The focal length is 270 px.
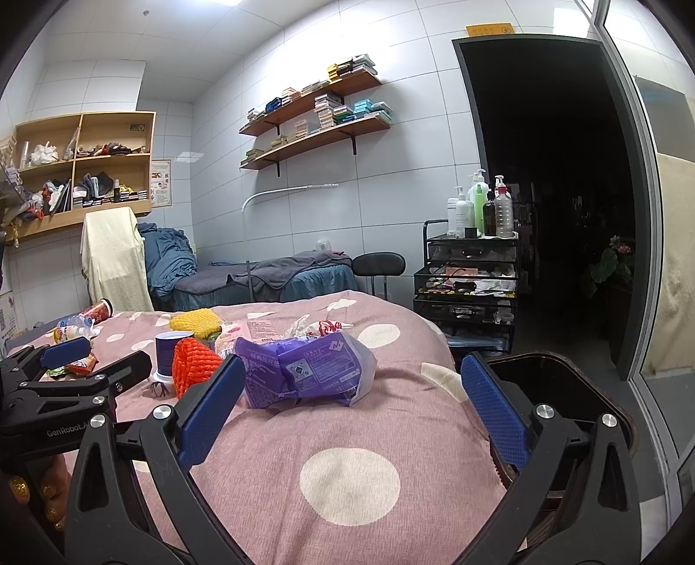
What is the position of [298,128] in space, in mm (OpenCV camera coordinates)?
(-346, -974, 1494)

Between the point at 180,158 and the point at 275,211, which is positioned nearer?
the point at 275,211

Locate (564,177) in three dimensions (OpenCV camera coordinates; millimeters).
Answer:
(1873, -911, 1684)

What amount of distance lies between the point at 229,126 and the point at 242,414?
274.3 cm

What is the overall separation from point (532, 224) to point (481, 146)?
2102 millimetres

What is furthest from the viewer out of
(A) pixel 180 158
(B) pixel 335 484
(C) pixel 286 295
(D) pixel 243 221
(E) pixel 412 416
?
(A) pixel 180 158

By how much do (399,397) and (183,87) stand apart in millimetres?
3684

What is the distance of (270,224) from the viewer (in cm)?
202.3

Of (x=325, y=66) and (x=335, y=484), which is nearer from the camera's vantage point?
(x=335, y=484)

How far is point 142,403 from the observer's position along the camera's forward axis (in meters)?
0.24

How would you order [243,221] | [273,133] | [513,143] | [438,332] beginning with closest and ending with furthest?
[438,332], [513,143], [273,133], [243,221]

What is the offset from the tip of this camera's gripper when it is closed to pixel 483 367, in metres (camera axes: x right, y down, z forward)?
(0.051, -0.002, -0.035)

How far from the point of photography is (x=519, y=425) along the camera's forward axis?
6.1 cm

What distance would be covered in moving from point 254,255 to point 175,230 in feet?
3.63

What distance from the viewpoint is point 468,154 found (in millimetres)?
1171

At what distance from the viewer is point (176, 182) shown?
8.389 feet

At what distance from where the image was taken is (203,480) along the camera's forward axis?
0.14 metres

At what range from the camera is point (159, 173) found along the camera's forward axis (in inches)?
92.63

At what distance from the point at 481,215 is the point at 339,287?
77.5cm

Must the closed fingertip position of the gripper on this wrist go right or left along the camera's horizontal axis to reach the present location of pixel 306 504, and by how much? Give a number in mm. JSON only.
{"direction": "left", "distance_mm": 30}

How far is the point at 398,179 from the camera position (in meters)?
1.41

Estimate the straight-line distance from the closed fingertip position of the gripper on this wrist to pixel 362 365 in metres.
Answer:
0.14

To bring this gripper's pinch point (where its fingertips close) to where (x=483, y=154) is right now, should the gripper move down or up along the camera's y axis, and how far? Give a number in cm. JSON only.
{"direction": "up", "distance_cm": 67.1}

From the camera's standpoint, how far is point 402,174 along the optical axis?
1.39m

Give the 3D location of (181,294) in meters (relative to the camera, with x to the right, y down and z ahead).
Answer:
(-1.179, 0.093, 1.576)

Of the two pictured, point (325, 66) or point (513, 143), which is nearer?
point (513, 143)

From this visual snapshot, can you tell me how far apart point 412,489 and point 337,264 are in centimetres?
130.6
